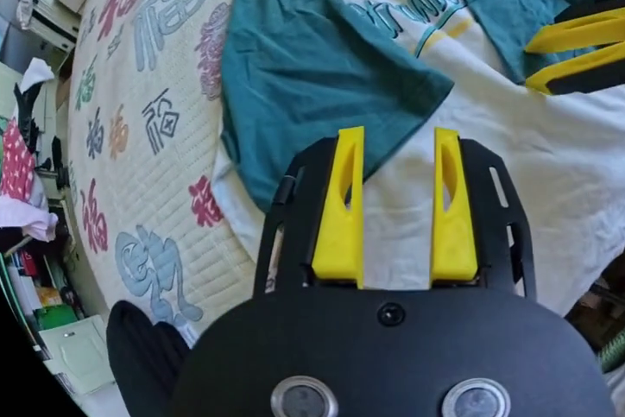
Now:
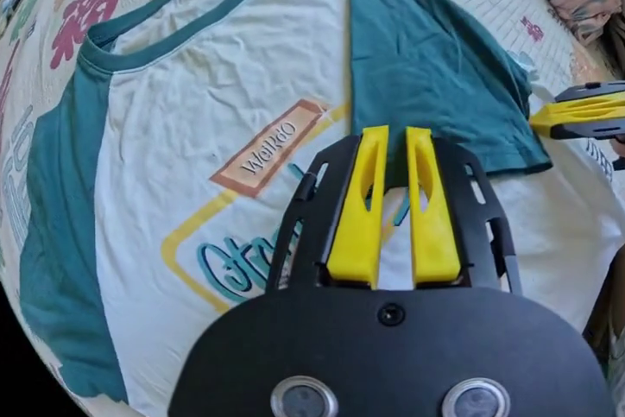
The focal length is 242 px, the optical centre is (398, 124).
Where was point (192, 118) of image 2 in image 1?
out of view
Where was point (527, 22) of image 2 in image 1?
out of view
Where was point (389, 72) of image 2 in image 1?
out of view
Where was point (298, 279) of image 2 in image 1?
on the gripper
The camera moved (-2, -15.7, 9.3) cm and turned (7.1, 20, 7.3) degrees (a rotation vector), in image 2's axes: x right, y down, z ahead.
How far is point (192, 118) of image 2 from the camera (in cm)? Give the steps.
In image 1: out of view, so can't triangulate
Depth by eye ~ 13.6 cm
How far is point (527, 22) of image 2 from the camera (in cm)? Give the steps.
In image 1: out of view, so can't triangulate
Depth by eye ~ 33.8 cm
